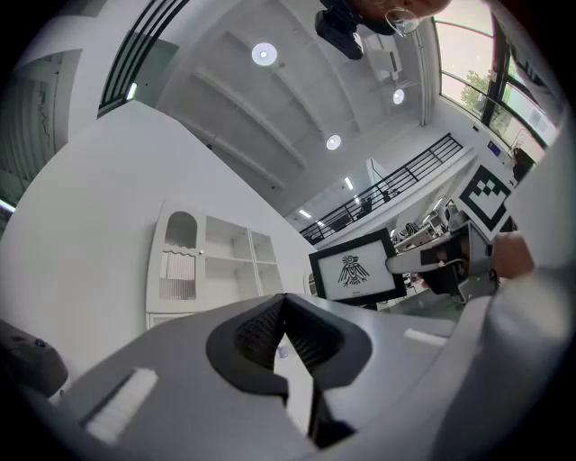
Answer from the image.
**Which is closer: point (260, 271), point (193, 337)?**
point (193, 337)

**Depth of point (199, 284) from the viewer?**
2.0 ft

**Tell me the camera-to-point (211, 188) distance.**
4.4 ft

